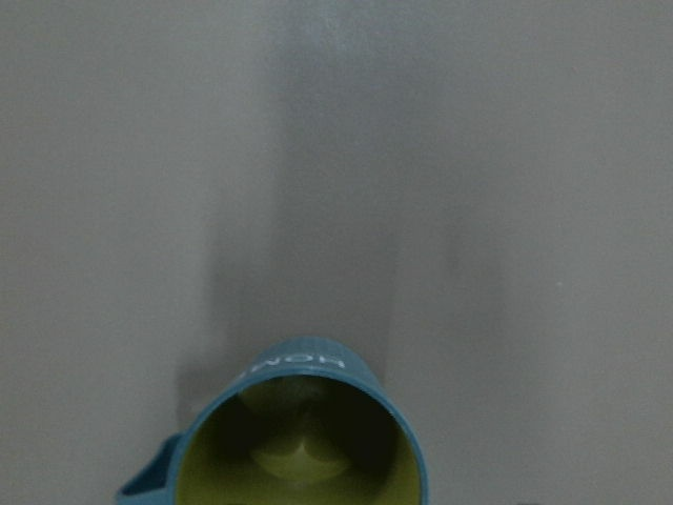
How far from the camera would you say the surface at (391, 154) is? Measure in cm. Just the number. 26.0
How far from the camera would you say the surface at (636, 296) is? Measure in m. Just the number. 0.264
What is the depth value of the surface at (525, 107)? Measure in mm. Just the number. 265
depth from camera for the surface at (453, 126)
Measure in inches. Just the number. 10.3
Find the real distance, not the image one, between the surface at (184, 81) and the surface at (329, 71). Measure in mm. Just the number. 77
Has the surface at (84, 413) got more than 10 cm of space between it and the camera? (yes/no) Yes.
